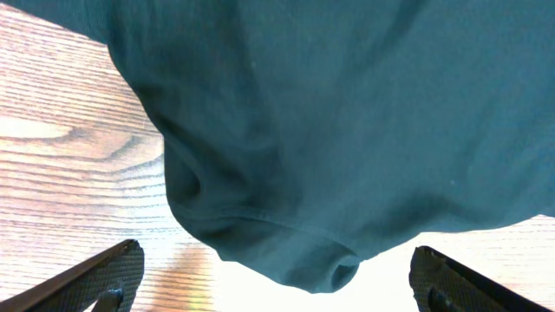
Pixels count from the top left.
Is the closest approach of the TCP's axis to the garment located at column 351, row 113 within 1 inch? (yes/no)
no
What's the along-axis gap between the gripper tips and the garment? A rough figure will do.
5 inches
